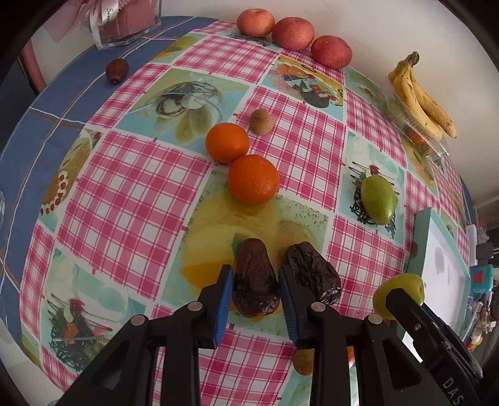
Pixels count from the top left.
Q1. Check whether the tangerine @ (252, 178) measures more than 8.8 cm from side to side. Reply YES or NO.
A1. NO

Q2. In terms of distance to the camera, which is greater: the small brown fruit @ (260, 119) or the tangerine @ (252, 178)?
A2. small brown fruit

